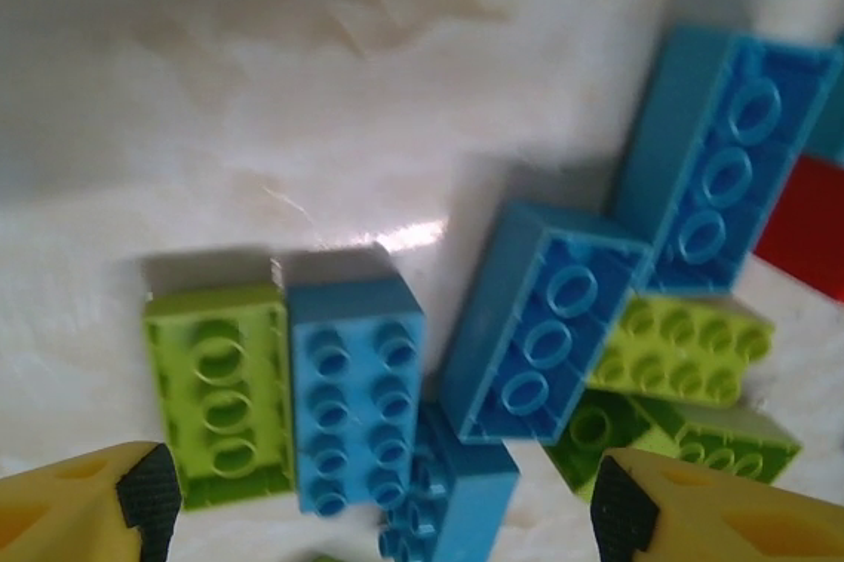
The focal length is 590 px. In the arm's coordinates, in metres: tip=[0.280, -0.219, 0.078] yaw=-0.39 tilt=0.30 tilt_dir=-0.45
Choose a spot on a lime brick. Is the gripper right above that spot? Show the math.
Lime brick: pixel (218, 390)
Going straight down, the gripper lands at: (323, 321)
Error right in the picture ~ -0.025 m
Error up in the picture ~ -0.021 m
Picture right, in the arm's axes = (cos(yaw), sin(yaw)) = (cos(-0.39), sin(-0.39)) = (0.925, -0.380)
Picture up, in the arm's axes = (-sin(yaw), cos(yaw)) = (0.380, 0.925)
Move = error right * picture right + error up * picture up = -0.025 * (0.925, -0.380) + (-0.021) * (0.380, 0.925) = (-0.031, -0.010) m
New position = tip + move = (0.280, -0.219) + (-0.031, -0.010) = (0.249, -0.229) m
Distance to move = sqrt((-0.031)**2 + (-0.010)**2) = 0.033 m
Lined up (within 0.02 m)? 0.033 >= 0.02, so no
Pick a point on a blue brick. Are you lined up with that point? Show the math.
Blue brick: pixel (352, 398)
Going straight down, the gripper lands at: (323, 321)
Error right in the picture ~ 0.007 m
Error up in the picture ~ -0.024 m
Picture right, in the arm's axes = (cos(yaw), sin(yaw)) = (cos(-0.39), sin(-0.39)) = (0.925, -0.380)
Picture up, in the arm's axes = (-sin(yaw), cos(yaw)) = (0.380, 0.925)
Move = error right * picture right + error up * picture up = 0.007 * (0.925, -0.380) + (-0.024) * (0.380, 0.925) = (-0.003, -0.025) m
New position = tip + move = (0.280, -0.219) + (-0.003, -0.025) = (0.277, -0.244) m
Distance to move = sqrt((-0.003)**2 + (-0.025)**2) = 0.025 m
Lined up (within 0.02 m)? 0.025 >= 0.02, so no
